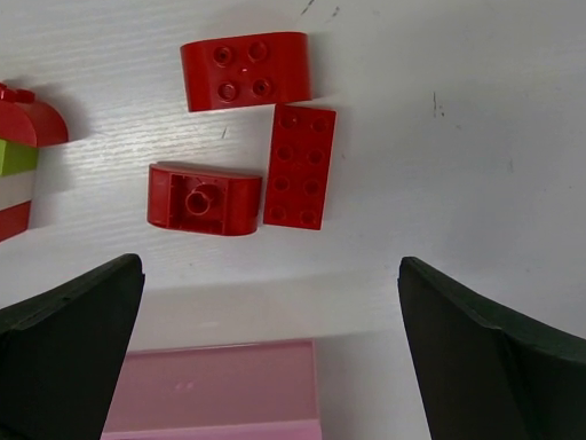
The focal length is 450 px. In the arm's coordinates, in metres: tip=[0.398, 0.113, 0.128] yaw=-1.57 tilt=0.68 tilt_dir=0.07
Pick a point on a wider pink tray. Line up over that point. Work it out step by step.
Wider pink tray: at (208, 417)
Where the gripper would land: (286, 211)
Error right in the picture ≈ -0.034 m
Error up in the picture ≈ -0.091 m
Picture right, in the arm's axes = (cos(yaw), sin(yaw)) = (cos(-1.57), sin(-1.57)) = (0.001, -1.000)
Picture up, in the arm's axes = (-sin(yaw), cos(yaw)) = (1.000, 0.001)
Move = error right × picture right + error up × picture up = -0.034 × (0.001, -1.000) + (-0.091) × (1.000, 0.001) = (-0.091, 0.034) m
Goal = tip + move = (0.398, 0.113) + (-0.091, 0.034) = (0.307, 0.147) m
Length of the move = √((-0.091)² + 0.034²) = 0.097 m
Lined up to begin with (within 0.02 m)? 0.097 ≥ 0.02, so no
